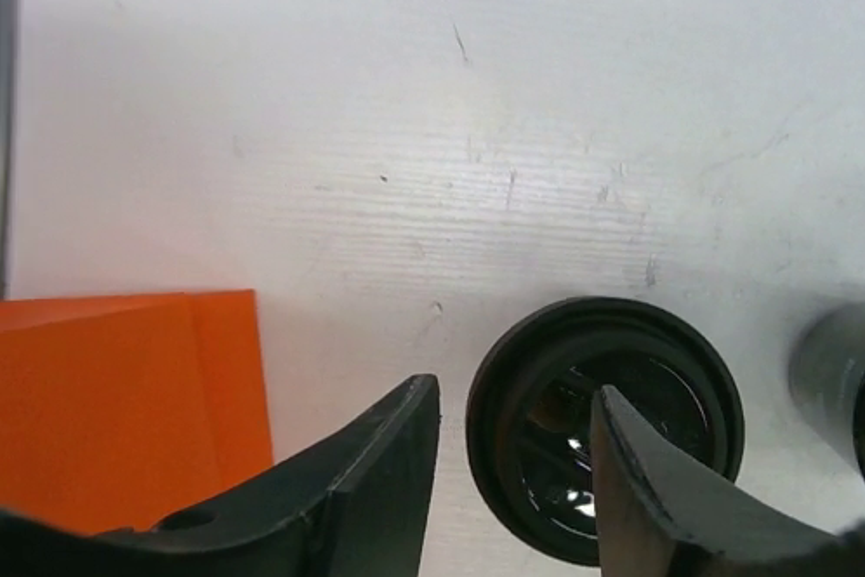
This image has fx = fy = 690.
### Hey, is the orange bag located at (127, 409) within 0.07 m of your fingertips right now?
no

